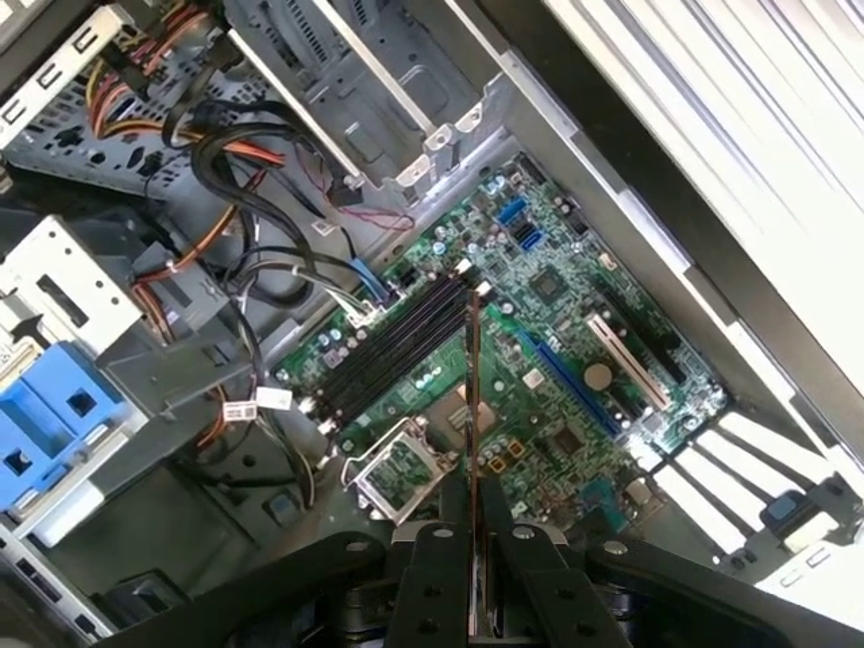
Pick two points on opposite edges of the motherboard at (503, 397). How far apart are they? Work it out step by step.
Actual size ≈ 24.9 cm
Edges: (377, 512), (634, 279)
Apparent size = √((634 - 377)² + (512 - 279)²) = 347 px
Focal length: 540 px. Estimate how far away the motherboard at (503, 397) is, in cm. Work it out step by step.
Depth = focal length · actual size / apparent size = 540 · 24.9 / 347 = 38.7 cm
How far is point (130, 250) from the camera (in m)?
0.340
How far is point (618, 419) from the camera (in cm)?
39.4
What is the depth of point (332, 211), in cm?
38.3
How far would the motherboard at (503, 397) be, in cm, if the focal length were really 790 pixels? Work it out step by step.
Depth = focal length · actual size / apparent size = 790 · 24.9 / 347 = 56.7 cm
